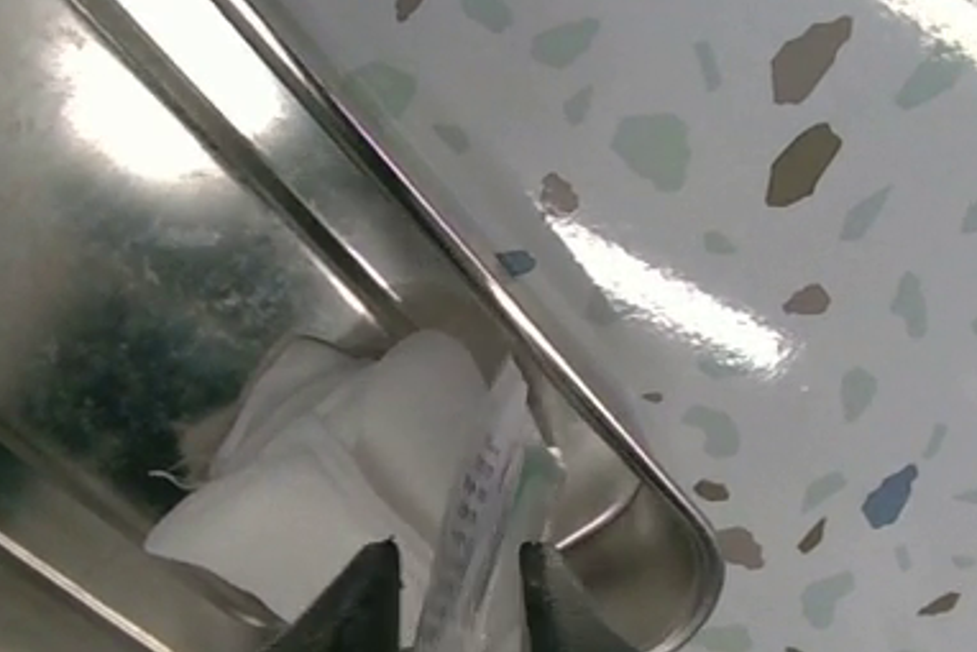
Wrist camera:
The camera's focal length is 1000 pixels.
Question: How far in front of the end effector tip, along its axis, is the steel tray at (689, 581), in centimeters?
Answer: 3.6 centimeters

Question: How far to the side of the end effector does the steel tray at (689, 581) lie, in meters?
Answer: right: 0.047 meters

